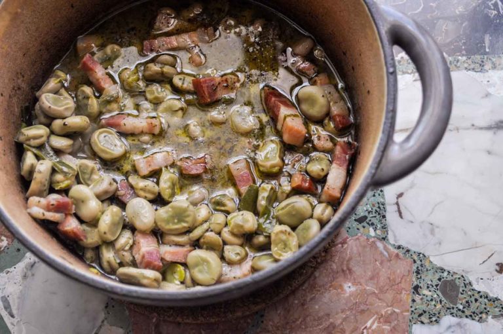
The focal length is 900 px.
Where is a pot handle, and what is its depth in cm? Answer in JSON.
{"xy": [431, 99], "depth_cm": 46.3}
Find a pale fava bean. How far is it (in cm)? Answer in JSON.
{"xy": [139, 276], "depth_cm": 51.1}
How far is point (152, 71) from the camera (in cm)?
55.9
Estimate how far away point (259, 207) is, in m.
0.536
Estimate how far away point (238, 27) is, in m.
0.584
